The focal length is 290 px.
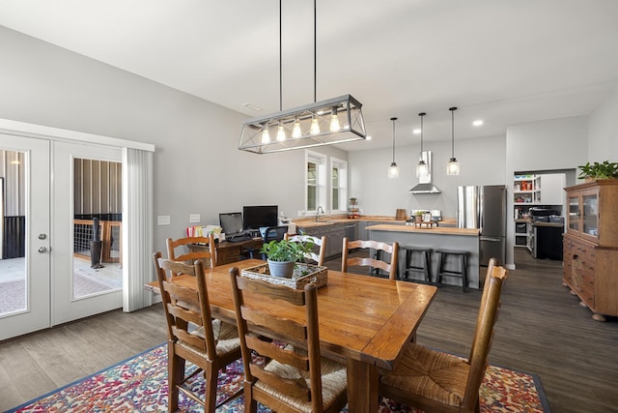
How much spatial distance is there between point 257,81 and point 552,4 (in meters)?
3.02

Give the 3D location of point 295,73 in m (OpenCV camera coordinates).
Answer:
(-0.16, -1.63, 3.52)

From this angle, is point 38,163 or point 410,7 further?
point 38,163

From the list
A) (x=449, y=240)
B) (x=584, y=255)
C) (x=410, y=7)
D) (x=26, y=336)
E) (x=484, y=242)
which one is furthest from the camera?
(x=484, y=242)

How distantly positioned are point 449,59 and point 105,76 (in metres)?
3.94

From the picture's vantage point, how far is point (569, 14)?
244 centimetres

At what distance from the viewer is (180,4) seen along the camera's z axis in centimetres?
234

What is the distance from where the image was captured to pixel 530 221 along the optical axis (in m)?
7.77

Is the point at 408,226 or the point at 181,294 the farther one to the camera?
the point at 408,226

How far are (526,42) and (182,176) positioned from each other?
4.35 meters

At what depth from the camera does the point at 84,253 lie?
131 inches

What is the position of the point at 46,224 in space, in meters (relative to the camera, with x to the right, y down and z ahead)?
(-2.74, 0.19, 3.00)

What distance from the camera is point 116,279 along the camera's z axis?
11.8ft

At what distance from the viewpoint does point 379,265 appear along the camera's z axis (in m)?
2.30

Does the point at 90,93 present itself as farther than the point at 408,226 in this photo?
No

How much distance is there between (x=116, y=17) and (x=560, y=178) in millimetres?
10563

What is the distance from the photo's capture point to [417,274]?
4941 millimetres

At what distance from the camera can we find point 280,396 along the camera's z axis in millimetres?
1338

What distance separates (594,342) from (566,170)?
3819 mm

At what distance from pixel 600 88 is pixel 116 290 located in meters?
7.01

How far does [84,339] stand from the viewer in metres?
2.83

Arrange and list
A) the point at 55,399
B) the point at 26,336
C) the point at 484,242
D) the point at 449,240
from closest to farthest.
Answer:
the point at 55,399 < the point at 26,336 < the point at 449,240 < the point at 484,242

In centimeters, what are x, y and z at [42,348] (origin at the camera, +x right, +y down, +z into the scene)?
(-245, 130, 264)
